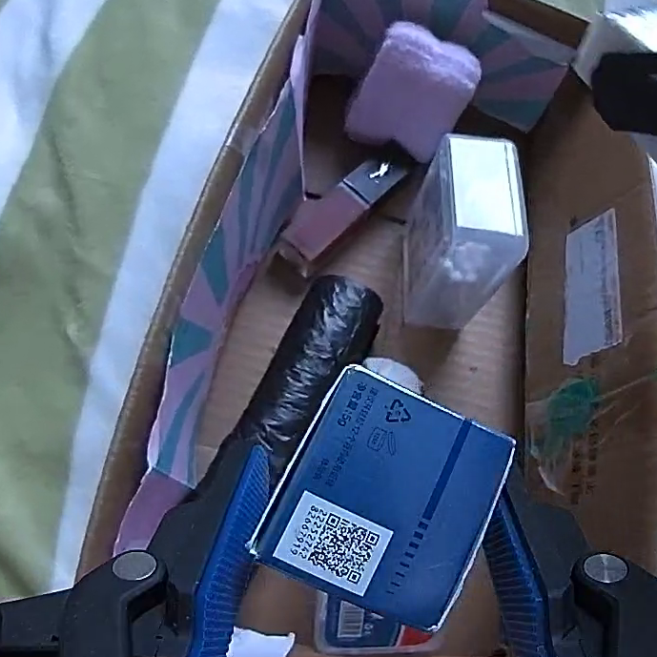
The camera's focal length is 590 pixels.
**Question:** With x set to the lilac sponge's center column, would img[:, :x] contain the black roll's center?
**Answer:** yes

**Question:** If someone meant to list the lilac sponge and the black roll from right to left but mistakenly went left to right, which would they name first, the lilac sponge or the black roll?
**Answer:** the black roll

